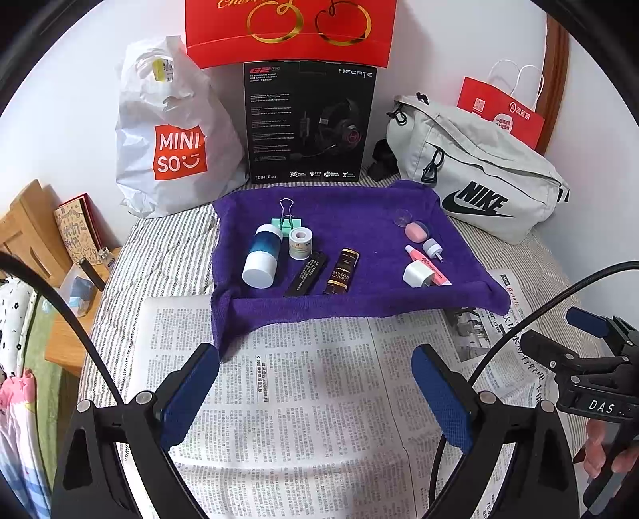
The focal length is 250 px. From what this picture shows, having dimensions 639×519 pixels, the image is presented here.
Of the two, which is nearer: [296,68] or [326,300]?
[326,300]

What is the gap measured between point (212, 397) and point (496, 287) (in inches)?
13.93

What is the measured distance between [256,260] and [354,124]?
293 mm

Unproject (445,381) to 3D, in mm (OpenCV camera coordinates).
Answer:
(49, 39, 76)

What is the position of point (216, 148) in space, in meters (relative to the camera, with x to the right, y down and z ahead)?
(-0.146, -0.189, 0.305)

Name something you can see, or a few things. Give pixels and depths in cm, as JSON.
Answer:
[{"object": "spread newspaper", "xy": [304, 399], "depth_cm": 20.7}, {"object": "small capped white bottle", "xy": [432, 248], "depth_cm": 31.1}, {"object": "fuzzy purple towel", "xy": [360, 308], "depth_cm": 24.9}, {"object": "boxy white charger", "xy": [415, 274], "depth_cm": 27.3}, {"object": "glossy brown tube", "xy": [342, 272], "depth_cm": 28.7}, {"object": "mint metal-handled binder clip", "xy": [284, 220], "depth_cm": 32.9}]

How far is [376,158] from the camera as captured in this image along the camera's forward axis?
1.602ft

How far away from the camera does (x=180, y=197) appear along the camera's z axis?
1.124 ft

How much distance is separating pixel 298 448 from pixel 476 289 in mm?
264

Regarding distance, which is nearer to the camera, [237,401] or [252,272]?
[237,401]

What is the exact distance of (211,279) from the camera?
0.291 metres

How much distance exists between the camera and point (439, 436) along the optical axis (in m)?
0.178

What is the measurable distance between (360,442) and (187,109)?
0.410 metres

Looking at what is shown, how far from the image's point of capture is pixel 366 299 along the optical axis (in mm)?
241

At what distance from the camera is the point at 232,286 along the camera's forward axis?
247mm

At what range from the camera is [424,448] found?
171mm

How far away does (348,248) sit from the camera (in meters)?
0.312

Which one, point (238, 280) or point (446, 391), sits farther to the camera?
point (238, 280)
